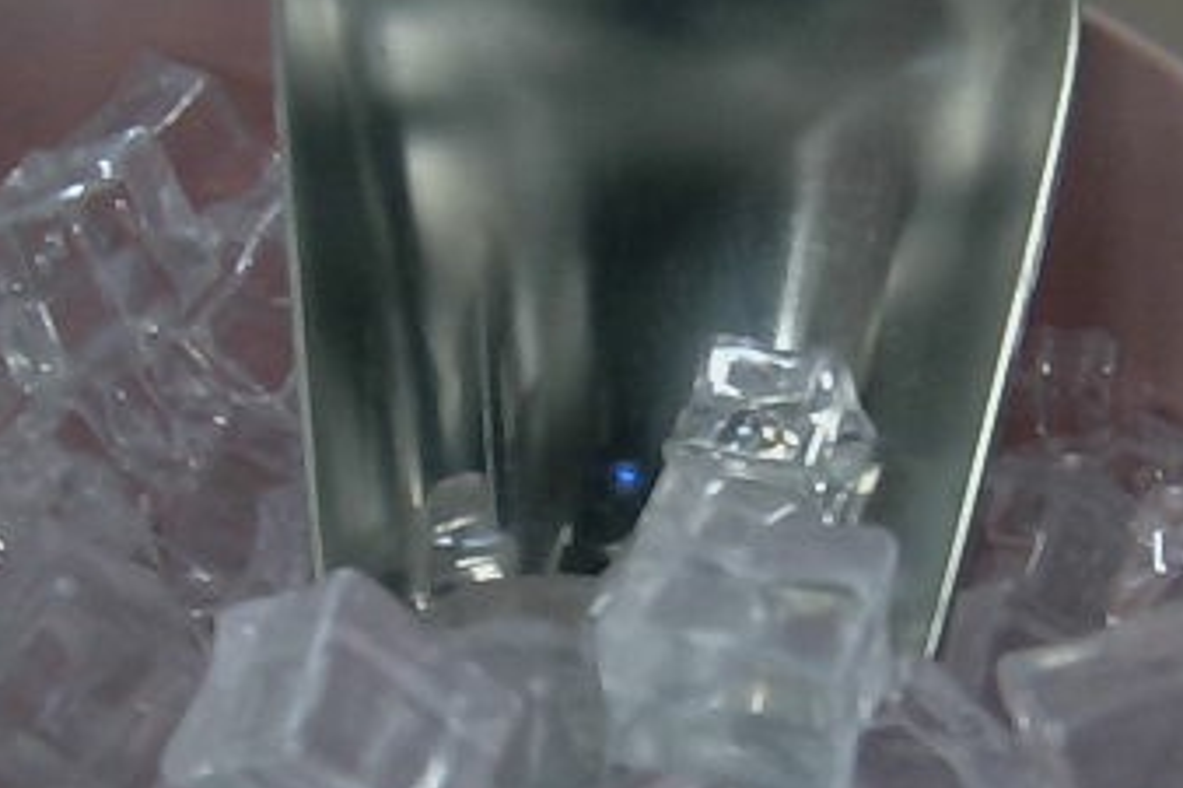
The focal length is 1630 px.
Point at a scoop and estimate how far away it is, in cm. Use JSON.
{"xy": [670, 61], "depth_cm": 20.2}
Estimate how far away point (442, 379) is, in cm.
20.3
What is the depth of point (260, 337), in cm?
21.3
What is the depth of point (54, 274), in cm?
20.4
